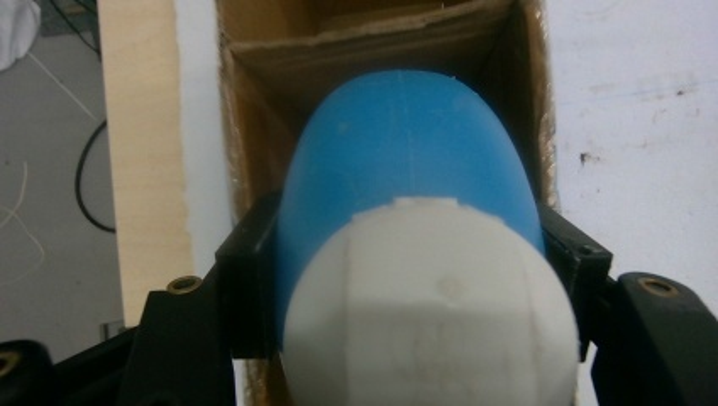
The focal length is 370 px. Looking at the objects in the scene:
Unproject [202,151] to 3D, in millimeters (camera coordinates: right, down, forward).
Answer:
(-123, -41, 291)

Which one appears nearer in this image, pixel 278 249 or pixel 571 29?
pixel 278 249

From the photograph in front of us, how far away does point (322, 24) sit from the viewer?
266 mm

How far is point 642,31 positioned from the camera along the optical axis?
253 mm

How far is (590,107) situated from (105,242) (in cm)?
110.7

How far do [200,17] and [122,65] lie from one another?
0.084 m

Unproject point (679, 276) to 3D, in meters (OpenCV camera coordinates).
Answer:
(0.216, 0.050, 0.244)

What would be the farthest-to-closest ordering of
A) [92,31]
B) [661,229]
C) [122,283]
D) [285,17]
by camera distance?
[92,31]
[122,283]
[661,229]
[285,17]

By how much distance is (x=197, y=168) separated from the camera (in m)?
0.291

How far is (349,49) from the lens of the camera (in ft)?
0.391

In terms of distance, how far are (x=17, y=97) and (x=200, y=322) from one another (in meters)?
1.358

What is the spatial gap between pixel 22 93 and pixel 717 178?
4.686 feet

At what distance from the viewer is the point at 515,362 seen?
5.1cm

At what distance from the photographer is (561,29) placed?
0.261 meters

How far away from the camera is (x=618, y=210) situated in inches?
9.87

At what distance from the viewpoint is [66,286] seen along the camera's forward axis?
98.1 cm

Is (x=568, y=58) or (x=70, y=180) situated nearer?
(x=568, y=58)
